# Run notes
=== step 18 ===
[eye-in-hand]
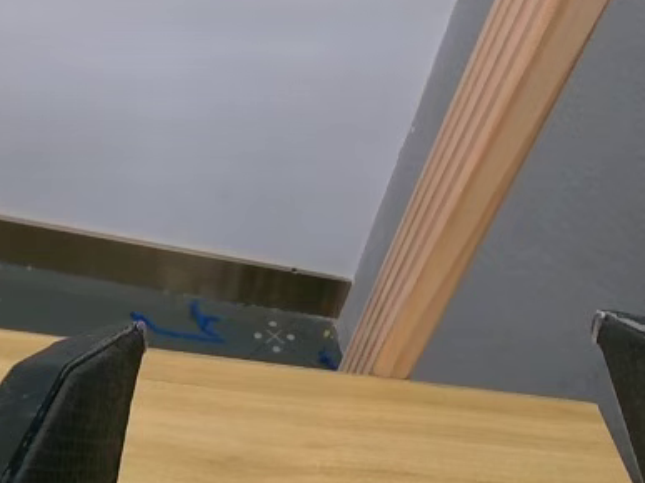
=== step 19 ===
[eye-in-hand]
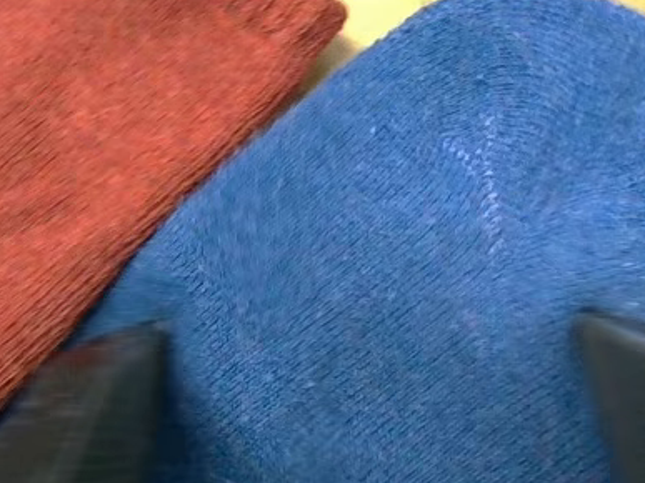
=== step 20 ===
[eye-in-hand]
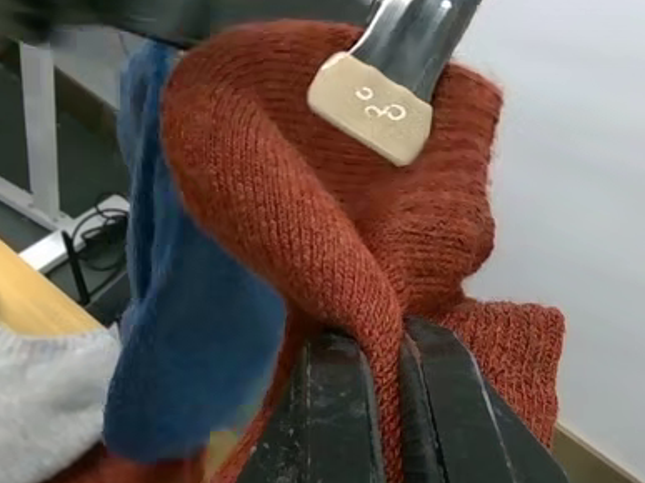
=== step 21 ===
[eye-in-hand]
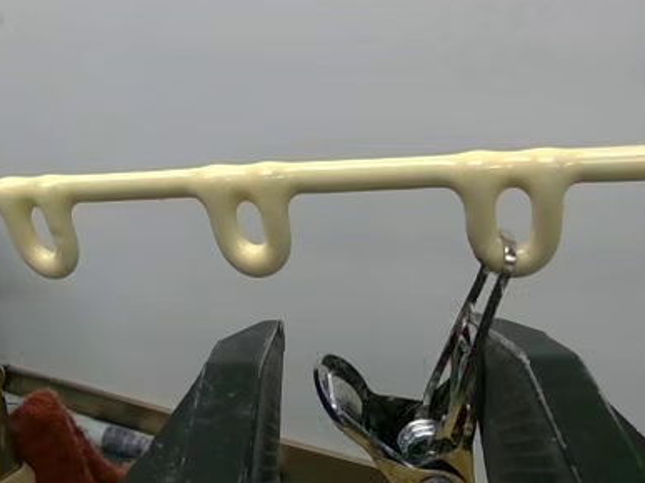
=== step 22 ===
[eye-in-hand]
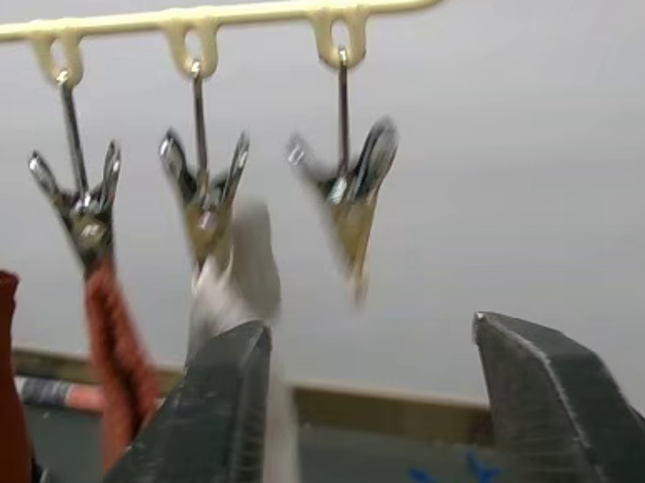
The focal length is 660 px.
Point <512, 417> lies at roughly 8.6cm from the camera.
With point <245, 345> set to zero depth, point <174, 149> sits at 12.4cm.
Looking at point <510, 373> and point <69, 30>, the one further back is point <69, 30>.
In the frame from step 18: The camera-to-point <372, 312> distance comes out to 34.2cm.
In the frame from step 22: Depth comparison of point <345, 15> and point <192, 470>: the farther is point <345, 15>.
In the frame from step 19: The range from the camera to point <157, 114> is 11.5cm.
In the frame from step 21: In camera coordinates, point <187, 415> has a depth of 7.5cm.
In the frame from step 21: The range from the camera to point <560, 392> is 7.6cm.
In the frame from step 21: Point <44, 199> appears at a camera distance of 12.0cm.
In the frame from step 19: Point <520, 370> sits 9.7cm from the camera.
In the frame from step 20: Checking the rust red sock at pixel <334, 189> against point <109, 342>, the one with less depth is the rust red sock at pixel <334, 189>.
